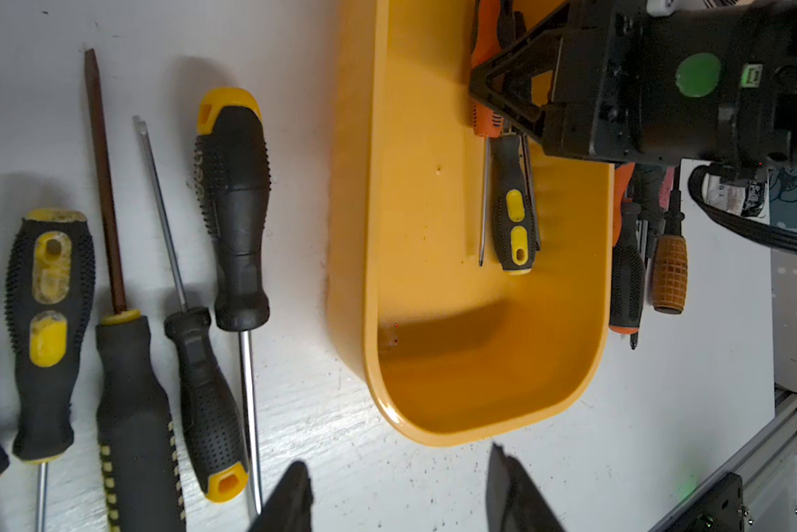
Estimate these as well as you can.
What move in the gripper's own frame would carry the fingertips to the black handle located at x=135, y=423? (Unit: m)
0.098 meters left, 0.051 meters down, 0.056 meters forward.
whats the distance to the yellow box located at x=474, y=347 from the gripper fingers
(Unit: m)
About 0.199 meters.
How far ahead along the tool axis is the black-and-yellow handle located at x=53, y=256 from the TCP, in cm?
7.0 centimeters forward.
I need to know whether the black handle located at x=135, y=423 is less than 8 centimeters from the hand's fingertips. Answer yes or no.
no
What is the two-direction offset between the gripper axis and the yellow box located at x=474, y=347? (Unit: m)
0.046 meters right, 0.109 meters down.
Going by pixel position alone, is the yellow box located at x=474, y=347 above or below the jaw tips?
Above.
